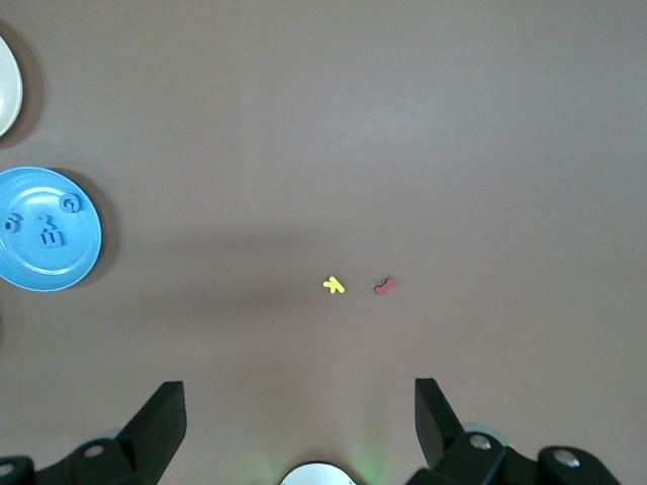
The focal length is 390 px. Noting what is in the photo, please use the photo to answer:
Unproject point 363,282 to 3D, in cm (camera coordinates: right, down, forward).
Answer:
(6.3, 6.4, 65.5)

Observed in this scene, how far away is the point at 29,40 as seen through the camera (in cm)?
58.1

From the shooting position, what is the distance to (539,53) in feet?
1.93

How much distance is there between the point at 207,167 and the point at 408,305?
0.40 metres

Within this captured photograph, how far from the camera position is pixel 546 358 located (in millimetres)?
684

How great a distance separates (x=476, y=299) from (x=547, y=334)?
0.476 feet

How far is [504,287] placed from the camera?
0.66 meters

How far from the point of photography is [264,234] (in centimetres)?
63.9

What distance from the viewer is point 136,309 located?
663 millimetres

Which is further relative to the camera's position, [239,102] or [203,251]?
[203,251]

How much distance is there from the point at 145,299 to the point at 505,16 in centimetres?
72.5

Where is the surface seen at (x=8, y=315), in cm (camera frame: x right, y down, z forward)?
(-54.4, 12.3, 66.4)

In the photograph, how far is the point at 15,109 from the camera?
0.58 meters

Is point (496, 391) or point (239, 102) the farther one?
point (496, 391)

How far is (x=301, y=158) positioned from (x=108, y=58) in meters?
0.33

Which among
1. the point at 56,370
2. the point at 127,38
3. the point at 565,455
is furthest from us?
the point at 56,370

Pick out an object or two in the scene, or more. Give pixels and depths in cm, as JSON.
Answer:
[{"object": "blue plate", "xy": [60, 268], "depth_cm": 63.7}]

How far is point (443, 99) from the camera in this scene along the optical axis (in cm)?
60.0
